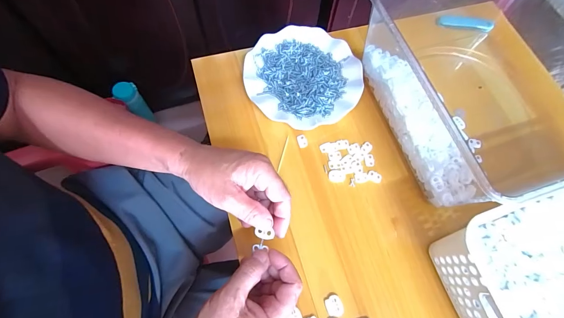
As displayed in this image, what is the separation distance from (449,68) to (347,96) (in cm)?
20.6

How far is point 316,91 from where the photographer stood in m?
0.453

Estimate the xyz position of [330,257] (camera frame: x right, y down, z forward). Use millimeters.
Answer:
(63, 128, 381)

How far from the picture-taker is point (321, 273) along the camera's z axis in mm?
373

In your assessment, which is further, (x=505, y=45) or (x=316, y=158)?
(x=505, y=45)

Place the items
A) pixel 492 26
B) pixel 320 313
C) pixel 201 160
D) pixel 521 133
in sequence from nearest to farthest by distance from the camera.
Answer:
1. pixel 201 160
2. pixel 320 313
3. pixel 521 133
4. pixel 492 26

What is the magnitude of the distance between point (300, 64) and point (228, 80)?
12.0 centimetres

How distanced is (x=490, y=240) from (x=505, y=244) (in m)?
0.015

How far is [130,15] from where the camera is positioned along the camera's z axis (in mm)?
619

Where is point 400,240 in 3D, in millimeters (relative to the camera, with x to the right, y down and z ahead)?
(159, 109, 395)

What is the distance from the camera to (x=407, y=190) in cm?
42.2

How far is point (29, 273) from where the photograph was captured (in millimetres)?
244

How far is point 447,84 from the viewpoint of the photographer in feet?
1.655

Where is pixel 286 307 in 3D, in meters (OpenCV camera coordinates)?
(0.004, 0.146, 0.289)

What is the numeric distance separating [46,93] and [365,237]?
414 mm

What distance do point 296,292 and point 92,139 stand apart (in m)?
0.280

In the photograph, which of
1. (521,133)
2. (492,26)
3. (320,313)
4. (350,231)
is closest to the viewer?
(320,313)

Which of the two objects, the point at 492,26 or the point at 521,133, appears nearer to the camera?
the point at 521,133

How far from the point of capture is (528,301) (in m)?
0.331

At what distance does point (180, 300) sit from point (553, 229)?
0.493 meters

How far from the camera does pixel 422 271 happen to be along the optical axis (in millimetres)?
378

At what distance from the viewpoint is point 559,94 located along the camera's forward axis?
498mm

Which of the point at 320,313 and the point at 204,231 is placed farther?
the point at 204,231
